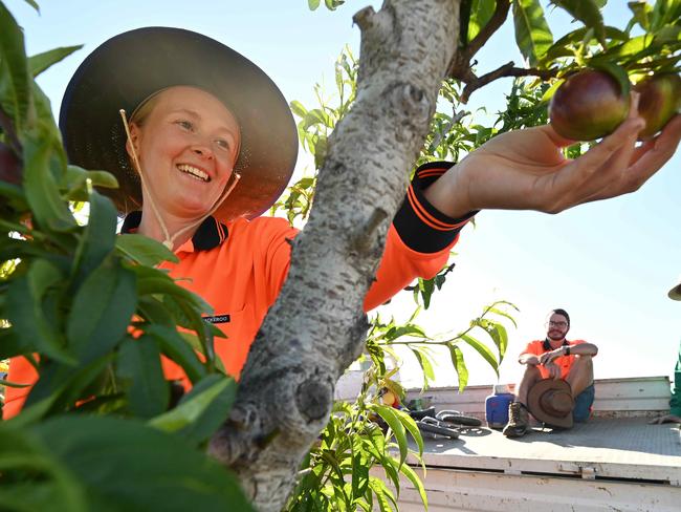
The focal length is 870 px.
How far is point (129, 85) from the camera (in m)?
1.301
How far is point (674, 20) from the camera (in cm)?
75.8
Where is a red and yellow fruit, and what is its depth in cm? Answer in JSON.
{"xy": [588, 106], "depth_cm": 76.5}
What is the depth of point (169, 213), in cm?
120.4
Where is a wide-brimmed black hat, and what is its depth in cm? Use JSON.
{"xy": [166, 69], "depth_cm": 129.4}
